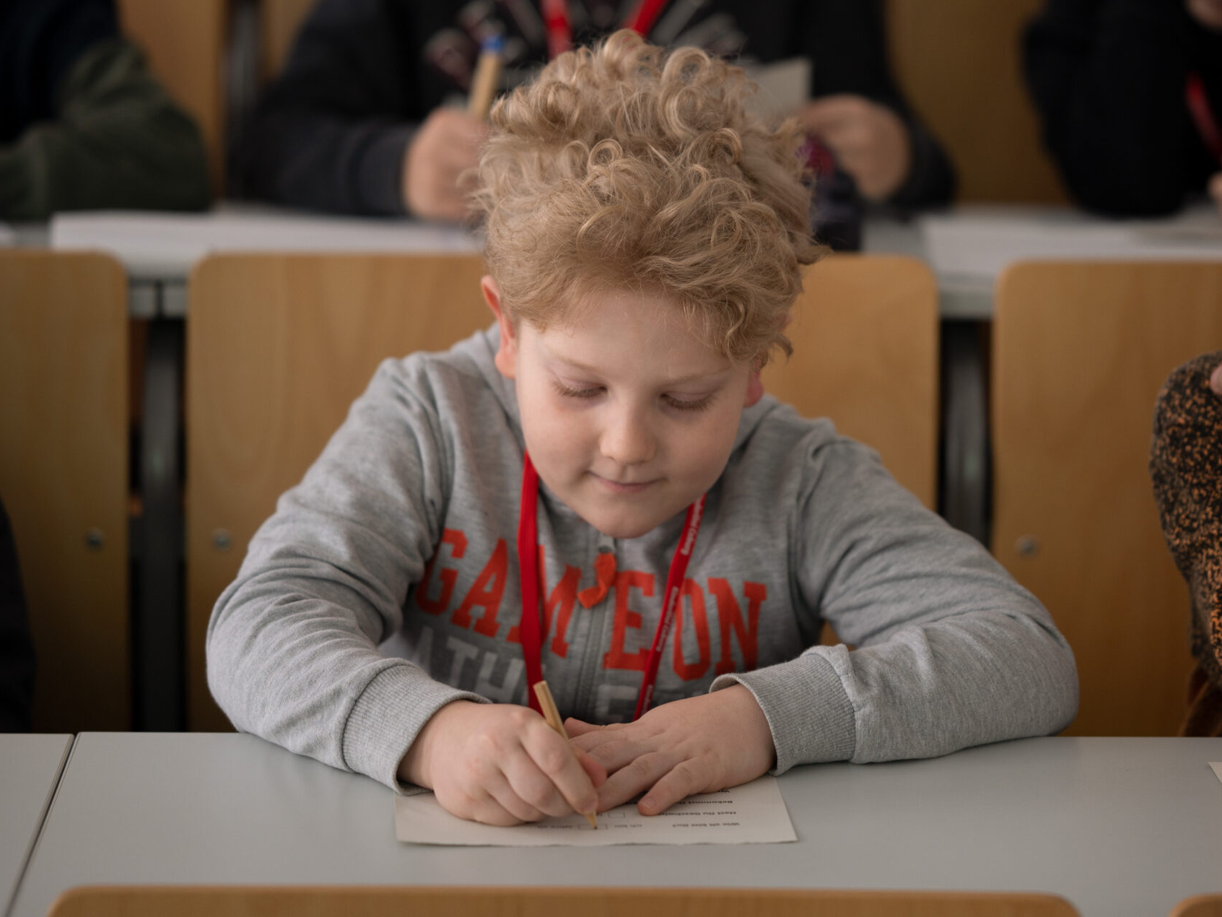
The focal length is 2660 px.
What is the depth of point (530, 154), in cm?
151.0
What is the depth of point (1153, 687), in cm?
195.2
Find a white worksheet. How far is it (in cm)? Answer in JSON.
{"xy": [616, 825], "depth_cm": 137.4}
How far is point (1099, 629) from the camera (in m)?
1.940
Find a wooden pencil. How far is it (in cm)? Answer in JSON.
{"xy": [555, 723], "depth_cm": 140.9}
